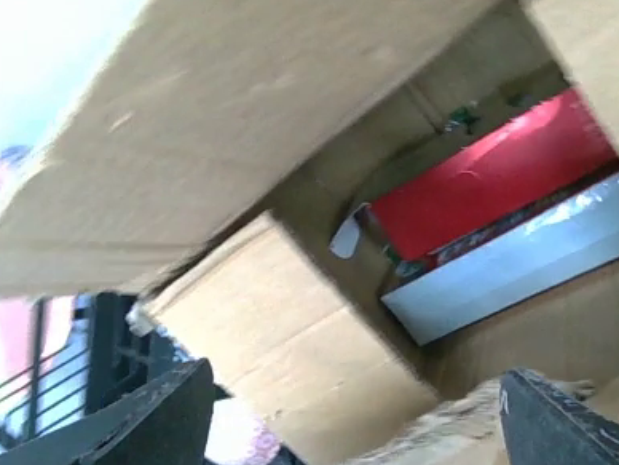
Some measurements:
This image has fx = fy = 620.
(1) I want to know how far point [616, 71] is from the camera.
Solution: I'd estimate 14.1 cm.
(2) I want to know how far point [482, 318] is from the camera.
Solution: I'd estimate 25.9 cm.
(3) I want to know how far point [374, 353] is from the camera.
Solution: I'd estimate 22.3 cm.
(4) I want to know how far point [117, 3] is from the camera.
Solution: I'd estimate 68.0 cm.
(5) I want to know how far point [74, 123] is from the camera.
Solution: I'd estimate 12.6 cm.
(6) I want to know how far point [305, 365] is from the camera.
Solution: I'd estimate 23.1 cm.
